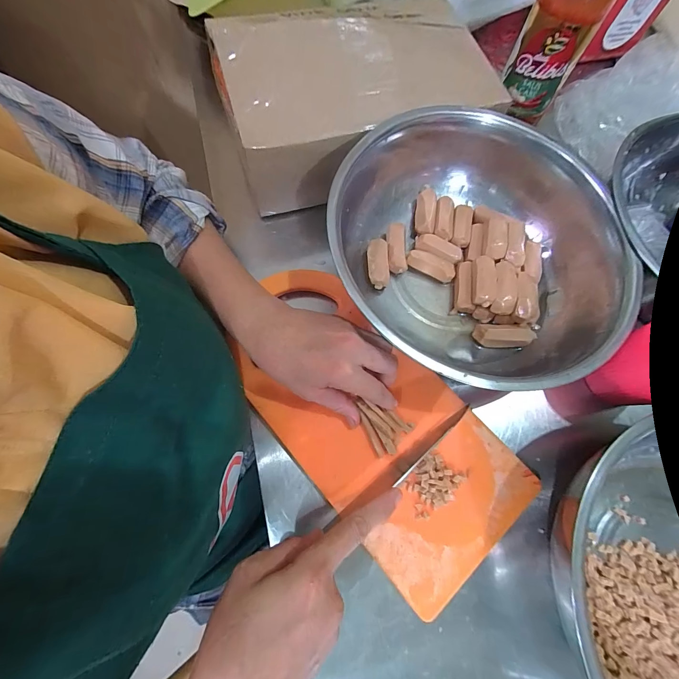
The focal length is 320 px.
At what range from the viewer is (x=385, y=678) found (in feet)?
0.77

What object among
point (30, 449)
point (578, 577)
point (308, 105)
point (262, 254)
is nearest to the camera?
point (30, 449)

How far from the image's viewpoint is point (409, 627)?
24.6 centimetres

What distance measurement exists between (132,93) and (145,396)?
78.1 centimetres

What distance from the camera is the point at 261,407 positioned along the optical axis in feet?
0.93

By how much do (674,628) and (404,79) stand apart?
0.50m

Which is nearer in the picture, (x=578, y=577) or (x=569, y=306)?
(x=578, y=577)

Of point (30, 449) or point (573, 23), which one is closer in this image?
point (30, 449)

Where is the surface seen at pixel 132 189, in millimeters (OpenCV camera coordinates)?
(-159, -116, 249)

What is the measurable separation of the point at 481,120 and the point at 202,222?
0.28 m

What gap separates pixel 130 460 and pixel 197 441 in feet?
0.12

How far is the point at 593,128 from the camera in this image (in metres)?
0.41

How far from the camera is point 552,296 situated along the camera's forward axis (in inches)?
12.86

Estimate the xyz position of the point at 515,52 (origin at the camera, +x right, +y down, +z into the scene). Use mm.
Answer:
(197, -322, 363)

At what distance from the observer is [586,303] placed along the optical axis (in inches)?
11.56

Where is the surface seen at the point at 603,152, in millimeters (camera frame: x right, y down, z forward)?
(328, -232, 402)

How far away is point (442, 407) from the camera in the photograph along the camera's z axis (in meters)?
0.29

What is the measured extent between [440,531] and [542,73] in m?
0.47

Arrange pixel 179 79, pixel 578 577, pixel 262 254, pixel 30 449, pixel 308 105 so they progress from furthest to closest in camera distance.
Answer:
pixel 179 79 → pixel 262 254 → pixel 308 105 → pixel 578 577 → pixel 30 449

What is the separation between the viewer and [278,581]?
6.91 inches

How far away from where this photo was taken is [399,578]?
247mm

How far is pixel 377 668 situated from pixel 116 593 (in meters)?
0.20
